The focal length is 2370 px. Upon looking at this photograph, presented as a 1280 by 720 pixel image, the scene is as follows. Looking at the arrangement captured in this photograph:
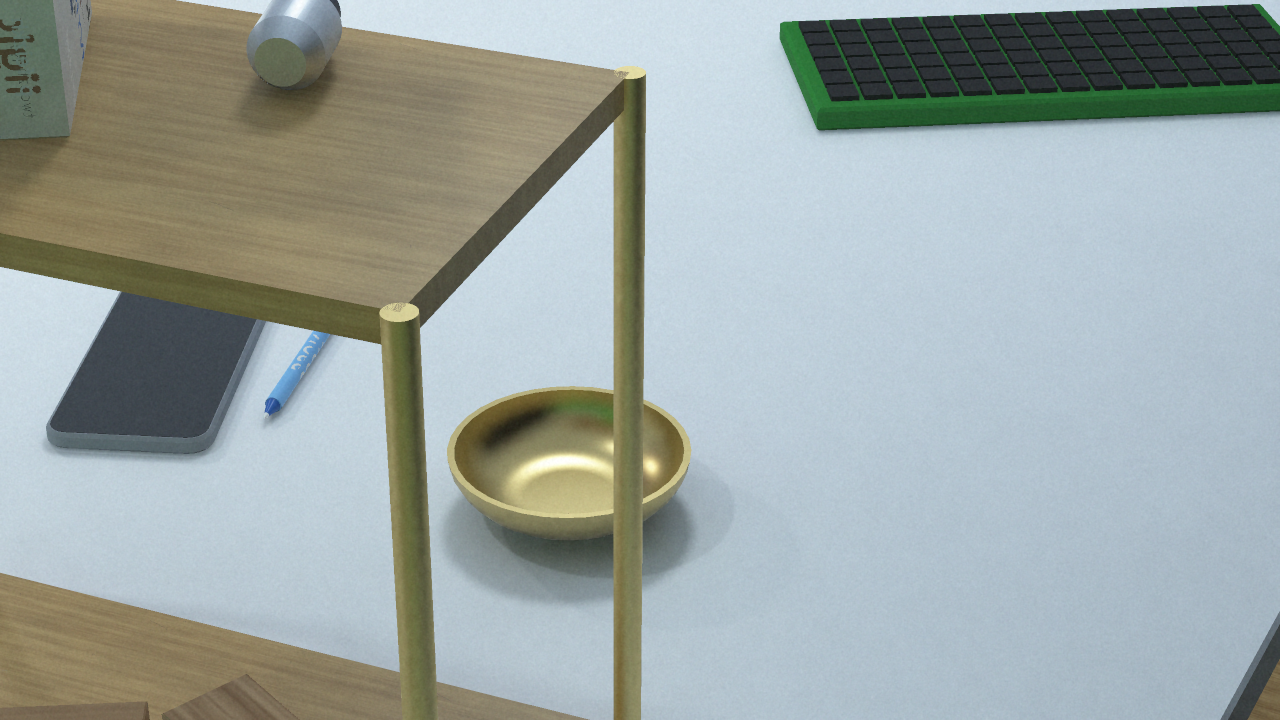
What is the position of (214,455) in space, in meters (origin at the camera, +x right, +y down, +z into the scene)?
(-0.186, 0.042, 1.039)

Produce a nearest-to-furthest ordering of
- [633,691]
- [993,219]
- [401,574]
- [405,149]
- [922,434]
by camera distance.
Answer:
1. [401,574]
2. [405,149]
3. [633,691]
4. [922,434]
5. [993,219]

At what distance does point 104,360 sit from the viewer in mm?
1092

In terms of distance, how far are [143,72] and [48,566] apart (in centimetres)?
30.6

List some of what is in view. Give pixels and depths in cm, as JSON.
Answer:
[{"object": "bowl", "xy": [559, 461], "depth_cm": 102.9}, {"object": "plug", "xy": [294, 41], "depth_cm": 70.3}]

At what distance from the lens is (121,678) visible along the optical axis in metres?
0.89

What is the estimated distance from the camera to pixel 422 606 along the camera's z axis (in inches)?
25.27

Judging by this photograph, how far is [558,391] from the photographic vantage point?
3.397 feet

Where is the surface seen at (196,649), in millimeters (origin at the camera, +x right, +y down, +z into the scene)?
(-169, 110, 902)

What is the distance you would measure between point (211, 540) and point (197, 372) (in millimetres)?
125

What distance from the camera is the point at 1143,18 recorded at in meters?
1.44

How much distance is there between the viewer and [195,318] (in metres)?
1.13

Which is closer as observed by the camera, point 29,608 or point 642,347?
point 642,347

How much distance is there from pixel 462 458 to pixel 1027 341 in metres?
0.29

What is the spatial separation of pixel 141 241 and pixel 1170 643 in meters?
0.47

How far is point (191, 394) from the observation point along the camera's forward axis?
1067mm

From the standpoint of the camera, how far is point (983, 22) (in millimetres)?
1426

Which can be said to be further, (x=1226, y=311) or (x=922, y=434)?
(x=1226, y=311)
